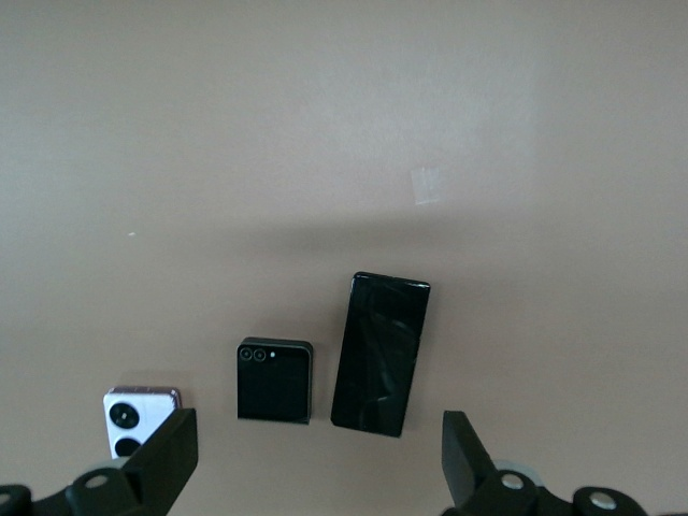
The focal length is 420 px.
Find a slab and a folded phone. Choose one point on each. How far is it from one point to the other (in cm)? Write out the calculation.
Slab: at (381, 353), depth ≈ 39.1 cm
Folded phone: at (274, 381), depth ≈ 40.2 cm
Difference in the image plane ≈ 10.6 cm
Depth difference = 40.2 - 39.1 = 1.1 cm
Distance = sqrt(difference in the image plane^2 + depth difference^2) = sqrt(10.6^2 + 1.1^2) = 10.7 cm
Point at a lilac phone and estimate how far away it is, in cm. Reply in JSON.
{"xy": [140, 421], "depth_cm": 42.2}
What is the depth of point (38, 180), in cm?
38.8
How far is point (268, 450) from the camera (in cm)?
43.6
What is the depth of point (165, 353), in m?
0.419
